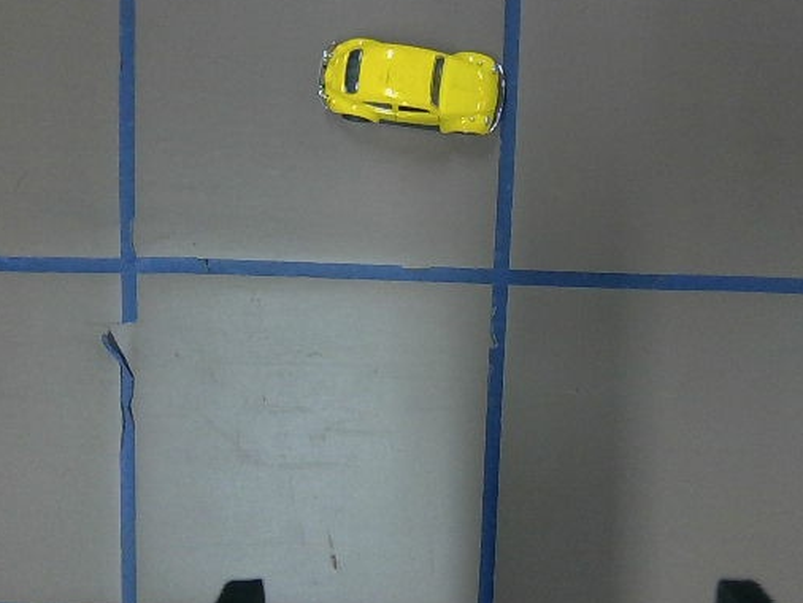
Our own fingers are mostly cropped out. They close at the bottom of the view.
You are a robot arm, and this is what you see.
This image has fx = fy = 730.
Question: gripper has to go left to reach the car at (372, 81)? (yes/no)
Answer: Yes.

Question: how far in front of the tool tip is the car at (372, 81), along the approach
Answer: Around 11.6 inches.

